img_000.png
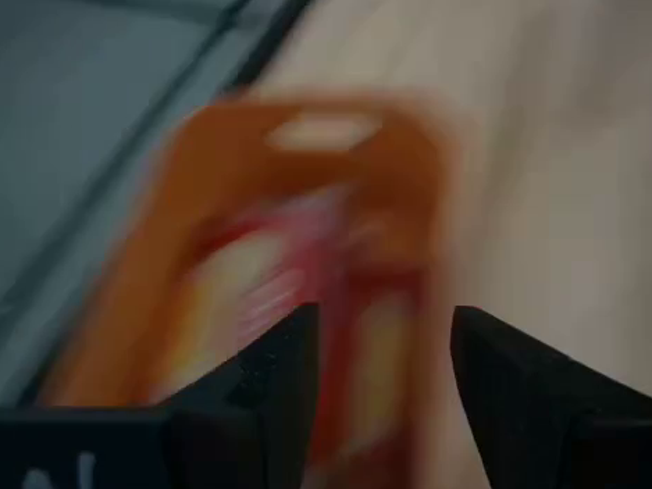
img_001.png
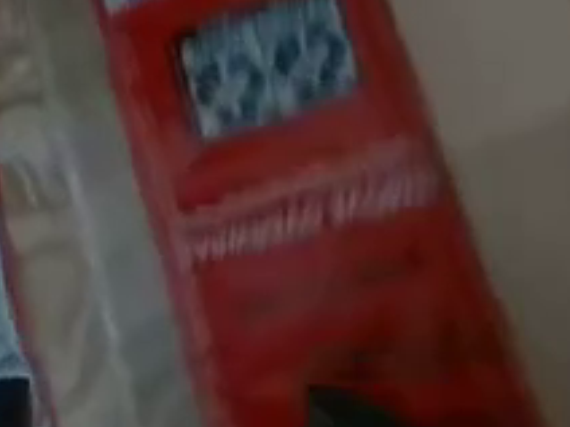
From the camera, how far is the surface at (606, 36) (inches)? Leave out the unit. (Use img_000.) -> 15.3
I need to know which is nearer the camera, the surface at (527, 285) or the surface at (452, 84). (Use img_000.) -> surface at (527, 285)
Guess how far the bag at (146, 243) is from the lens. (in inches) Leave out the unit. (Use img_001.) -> 5.3
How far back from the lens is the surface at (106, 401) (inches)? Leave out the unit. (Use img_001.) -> 5.3
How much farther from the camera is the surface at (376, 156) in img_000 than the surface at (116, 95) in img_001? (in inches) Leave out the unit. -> 7.4
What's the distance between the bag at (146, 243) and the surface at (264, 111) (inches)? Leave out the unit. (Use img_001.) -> 1.1
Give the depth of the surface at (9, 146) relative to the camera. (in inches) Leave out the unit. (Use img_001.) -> 5.7
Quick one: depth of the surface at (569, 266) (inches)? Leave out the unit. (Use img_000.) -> 11.9
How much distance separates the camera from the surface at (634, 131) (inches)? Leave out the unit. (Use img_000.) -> 13.3
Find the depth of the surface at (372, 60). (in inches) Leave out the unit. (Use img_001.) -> 5.1
